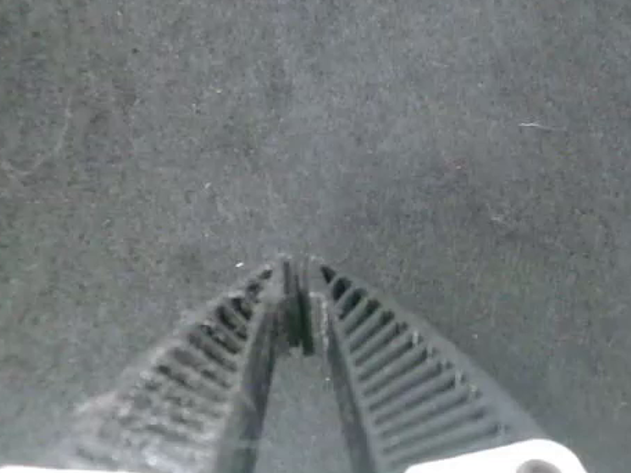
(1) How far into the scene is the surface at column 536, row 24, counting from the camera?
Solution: Its depth is about 160 mm.
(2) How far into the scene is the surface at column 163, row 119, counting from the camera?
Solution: Its depth is about 154 mm.
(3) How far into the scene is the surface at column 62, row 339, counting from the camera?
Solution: Its depth is about 151 mm.
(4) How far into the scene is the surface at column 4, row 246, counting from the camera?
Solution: Its depth is about 151 mm.
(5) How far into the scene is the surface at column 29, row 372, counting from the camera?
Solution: Its depth is about 151 mm.
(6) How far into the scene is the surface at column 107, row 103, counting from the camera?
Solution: Its depth is about 154 mm.
